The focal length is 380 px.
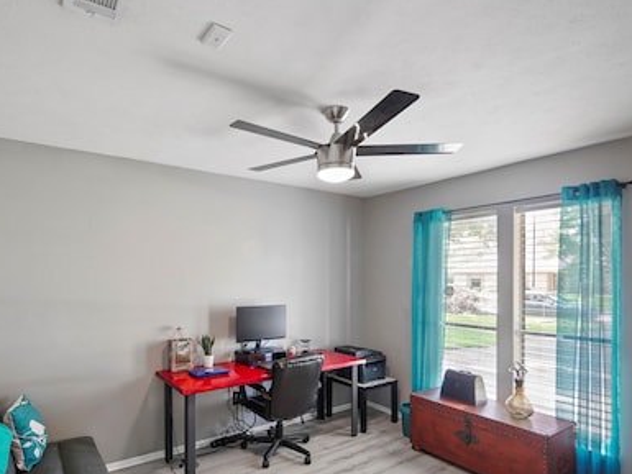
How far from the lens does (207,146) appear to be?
8.87 feet

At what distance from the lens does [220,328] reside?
10.8 feet

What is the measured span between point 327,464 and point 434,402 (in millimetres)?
1042

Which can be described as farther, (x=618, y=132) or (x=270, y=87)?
(x=618, y=132)

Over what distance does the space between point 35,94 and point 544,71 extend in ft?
8.19

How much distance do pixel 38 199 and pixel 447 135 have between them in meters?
2.86

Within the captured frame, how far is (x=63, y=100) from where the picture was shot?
6.22 feet

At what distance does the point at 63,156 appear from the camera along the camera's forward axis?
2524 millimetres

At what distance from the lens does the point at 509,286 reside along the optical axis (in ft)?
11.6

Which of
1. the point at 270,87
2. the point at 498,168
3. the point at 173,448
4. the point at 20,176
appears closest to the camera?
the point at 270,87

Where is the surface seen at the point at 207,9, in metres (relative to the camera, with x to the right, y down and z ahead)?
(-0.41, -0.81, 1.39)

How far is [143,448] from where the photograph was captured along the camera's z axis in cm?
269

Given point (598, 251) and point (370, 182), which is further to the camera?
point (370, 182)

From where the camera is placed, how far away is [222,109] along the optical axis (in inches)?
84.4

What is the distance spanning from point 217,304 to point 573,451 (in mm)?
2886

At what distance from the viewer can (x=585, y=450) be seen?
295cm

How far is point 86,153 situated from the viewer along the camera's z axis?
2636mm

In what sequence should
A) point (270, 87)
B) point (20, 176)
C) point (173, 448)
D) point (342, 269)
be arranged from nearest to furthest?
1. point (270, 87)
2. point (20, 176)
3. point (173, 448)
4. point (342, 269)

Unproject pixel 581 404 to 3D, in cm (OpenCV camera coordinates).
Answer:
(183, 122, 301)

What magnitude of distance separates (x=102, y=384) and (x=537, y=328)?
3.50 metres

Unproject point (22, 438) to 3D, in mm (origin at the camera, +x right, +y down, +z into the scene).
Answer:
(-1723, 1184, 1800)

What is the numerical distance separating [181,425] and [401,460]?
186 centimetres
